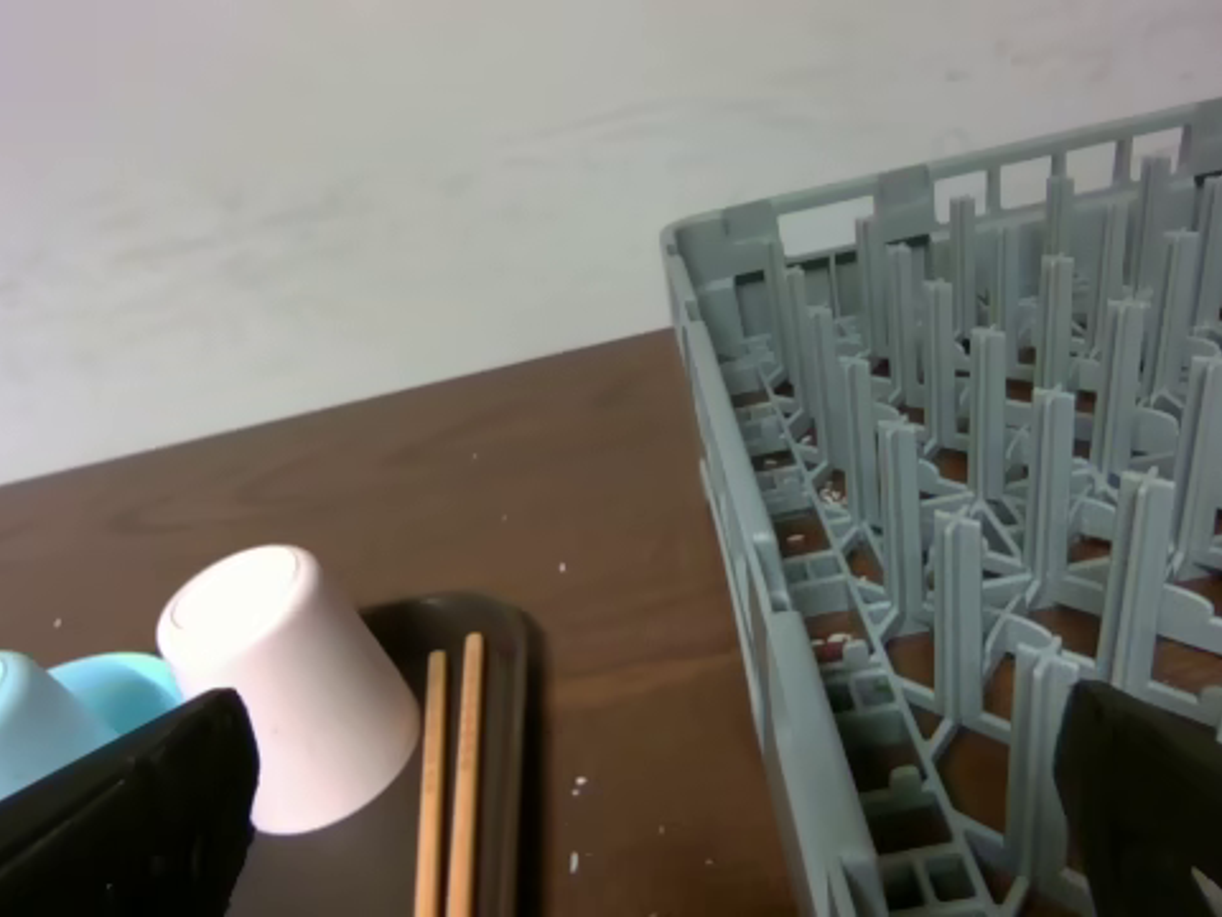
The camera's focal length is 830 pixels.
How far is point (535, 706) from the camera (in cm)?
32.6
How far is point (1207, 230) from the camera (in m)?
0.38
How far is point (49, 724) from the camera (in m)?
0.27
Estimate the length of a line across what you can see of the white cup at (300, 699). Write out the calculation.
Real size ≈ 10.2 cm
Opposite edges: (224, 558), (359, 807)
Size in the image = √((359 − 224)² + (807 − 558)²) = 283 px
